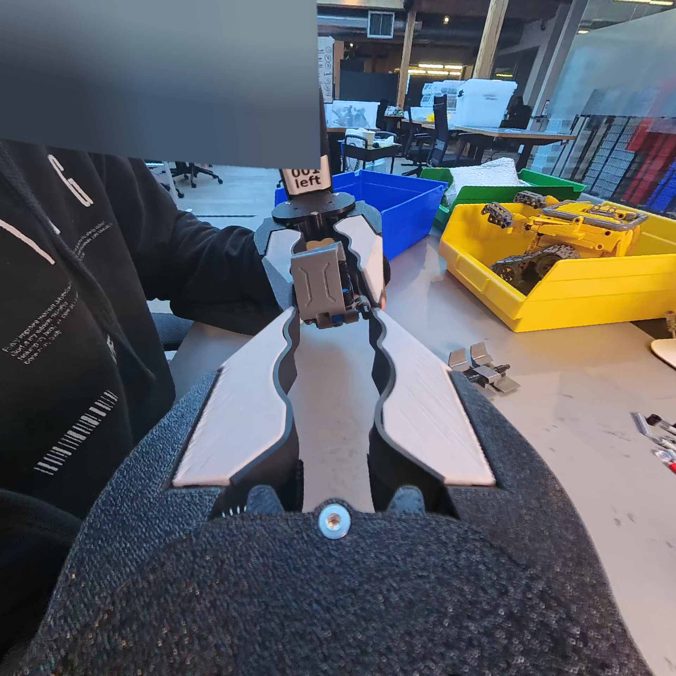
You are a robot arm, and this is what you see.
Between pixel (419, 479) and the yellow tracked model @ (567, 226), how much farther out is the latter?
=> around 280 mm
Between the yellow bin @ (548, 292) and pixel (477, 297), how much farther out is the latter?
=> around 109 mm
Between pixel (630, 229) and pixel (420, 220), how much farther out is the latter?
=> around 221 mm
